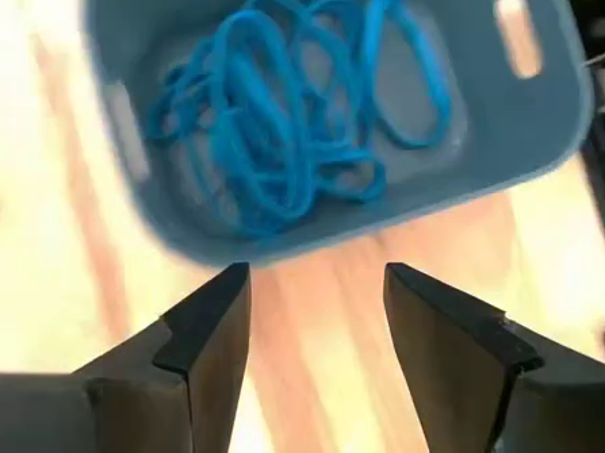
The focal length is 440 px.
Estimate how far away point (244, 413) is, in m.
0.179
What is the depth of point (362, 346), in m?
0.190
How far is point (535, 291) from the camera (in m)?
0.206
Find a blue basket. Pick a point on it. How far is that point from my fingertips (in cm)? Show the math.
Where the fingertips would meet: at (320, 290), depth: about 11.0 cm
Blue basket: at (521, 119), depth: about 16.9 cm
Forward = object depth - fingertip depth = 16.9 - 11.0 = 5.9 cm
Right of the fingertips: about 8.4 cm
Down from the fingertips: about -5.6 cm
Distance = sqrt(forward^2 + right^2 + down^2) = sqrt(5.9^2 + 8.4^2 + (-5.6)^2) = 11.7 cm
